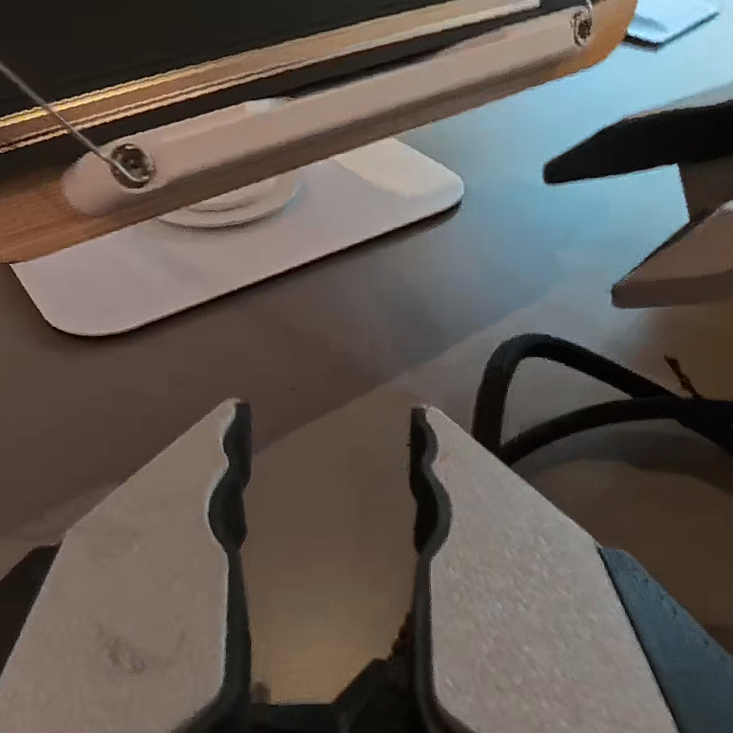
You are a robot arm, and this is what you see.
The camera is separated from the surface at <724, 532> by 21.8 cm.
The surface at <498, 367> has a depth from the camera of 23.2 cm.
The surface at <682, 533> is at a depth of 21.6 cm.
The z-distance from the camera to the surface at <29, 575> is 8.3 cm.
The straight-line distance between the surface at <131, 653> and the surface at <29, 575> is 2.1 cm.
